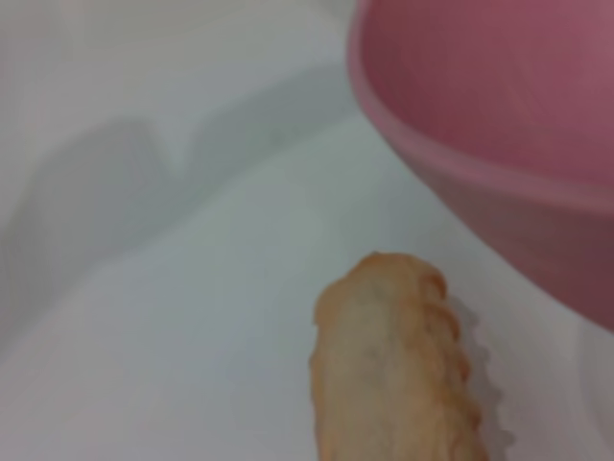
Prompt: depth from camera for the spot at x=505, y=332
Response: 24.4 centimetres

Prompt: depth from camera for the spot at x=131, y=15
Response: 47.6 centimetres

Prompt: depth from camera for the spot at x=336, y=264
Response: 28.2 centimetres

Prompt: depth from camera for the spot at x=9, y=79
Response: 44.8 centimetres

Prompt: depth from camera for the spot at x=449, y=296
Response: 25.9 centimetres

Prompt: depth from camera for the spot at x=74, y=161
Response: 37.0 centimetres

